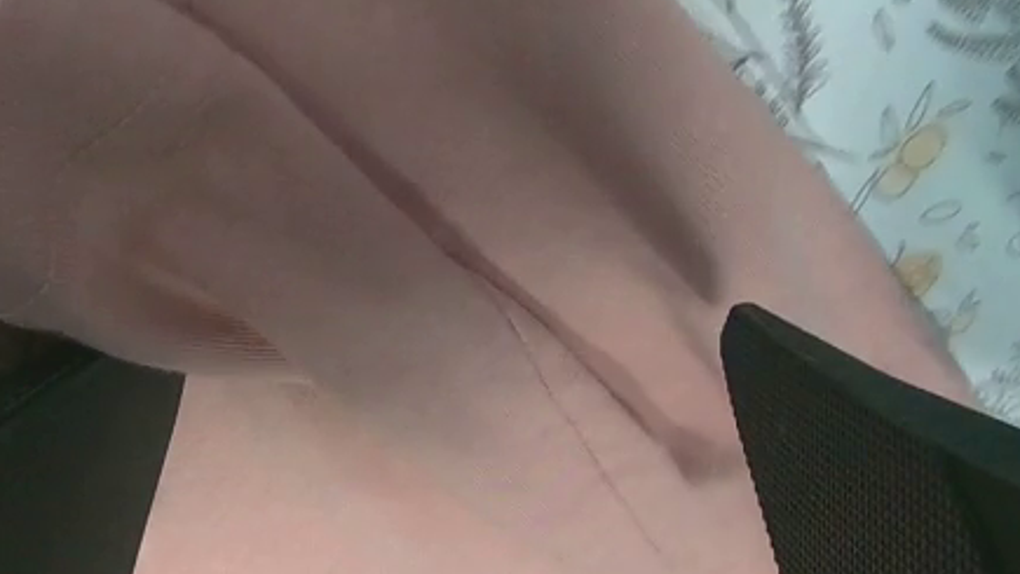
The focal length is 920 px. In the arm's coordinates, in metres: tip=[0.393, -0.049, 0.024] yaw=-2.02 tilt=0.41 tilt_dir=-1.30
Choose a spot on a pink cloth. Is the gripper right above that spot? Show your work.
Pink cloth: pixel (247, 26)
Going straight down, the gripper lands at: (443, 313)
Offset right in the image ≈ -0.026 m
Offset up in the image ≈ 0.053 m
Image right, in the arm's axes = (cos(yaw), sin(yaw)) = (cos(-2.02), sin(-2.02)) = (-0.434, -0.901)
Image up, in the arm's axes = (-sin(yaw), cos(yaw)) = (0.901, -0.434)
Move = offset right × image right + offset up × image up = -0.026 × (-0.434, -0.901) + 0.053 × (0.901, -0.434) = (0.059, 0.000) m
New position = tip + move = (0.393, -0.049) + (0.059, 0.000) = (0.452, -0.049) m
Distance to move = √(0.059² + 0.000²) = 0.059 m
Lined up (within 0.02 m)? 0.059 ≥ 0.02, so no
